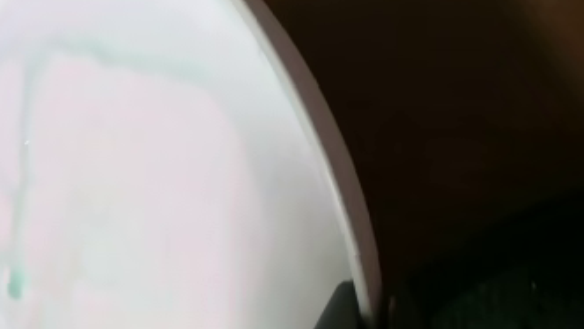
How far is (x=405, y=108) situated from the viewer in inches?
10.38

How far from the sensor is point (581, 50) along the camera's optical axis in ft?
0.789

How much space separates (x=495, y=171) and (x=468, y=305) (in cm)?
6.0

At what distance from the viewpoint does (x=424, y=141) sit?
255mm

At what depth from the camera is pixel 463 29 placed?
26.5 cm

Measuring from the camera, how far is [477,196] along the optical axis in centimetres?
23.9

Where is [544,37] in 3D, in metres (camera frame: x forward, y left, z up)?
(0.248, -0.117, 0.058)

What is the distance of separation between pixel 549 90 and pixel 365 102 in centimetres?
8.5

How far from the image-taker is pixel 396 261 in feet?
0.795

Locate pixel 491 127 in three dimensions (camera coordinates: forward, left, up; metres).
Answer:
(0.246, -0.089, 0.016)

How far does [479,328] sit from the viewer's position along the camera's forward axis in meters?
0.211

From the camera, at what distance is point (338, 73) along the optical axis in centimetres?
28.3

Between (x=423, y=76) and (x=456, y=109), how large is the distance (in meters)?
0.024

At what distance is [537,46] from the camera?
0.249m

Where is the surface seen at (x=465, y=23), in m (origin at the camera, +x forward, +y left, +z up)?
(0.266, -0.084, 0.068)
